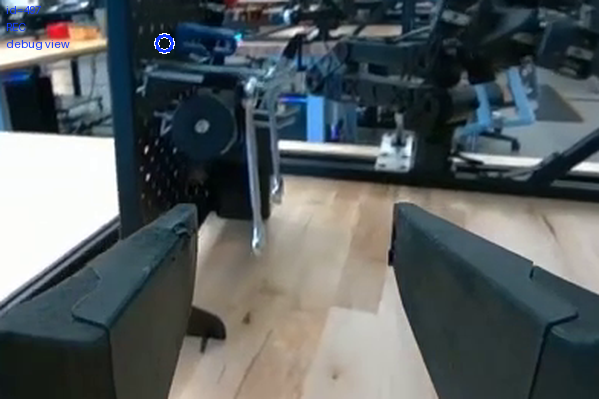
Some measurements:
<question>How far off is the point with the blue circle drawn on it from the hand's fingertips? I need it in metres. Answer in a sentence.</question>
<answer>The point with the blue circle drawn on it lies roughly 0.336 m from the fingertips.</answer>
